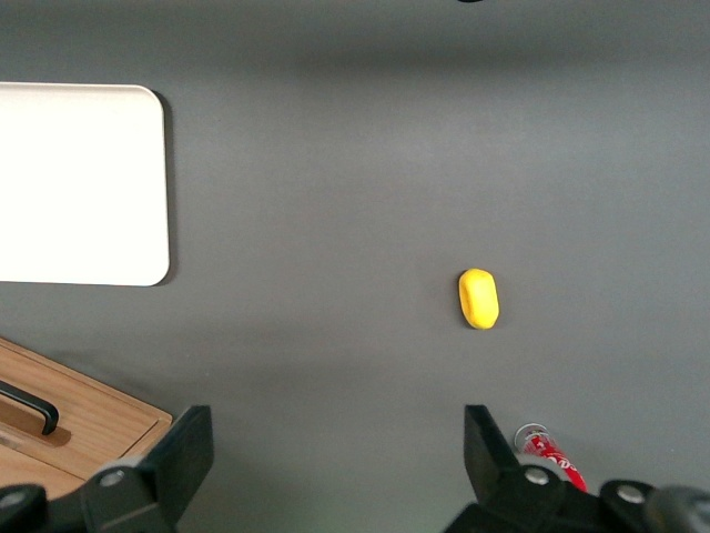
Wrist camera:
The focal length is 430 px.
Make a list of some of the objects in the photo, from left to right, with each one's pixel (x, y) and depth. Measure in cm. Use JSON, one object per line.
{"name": "white rectangular board", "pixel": [83, 185], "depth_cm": 57.5}
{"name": "wooden drawer box", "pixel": [99, 424], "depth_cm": 53.1}
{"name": "yellow computer mouse", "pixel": [479, 304], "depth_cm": 55.1}
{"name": "red soda can", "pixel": [534, 439], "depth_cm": 58.8}

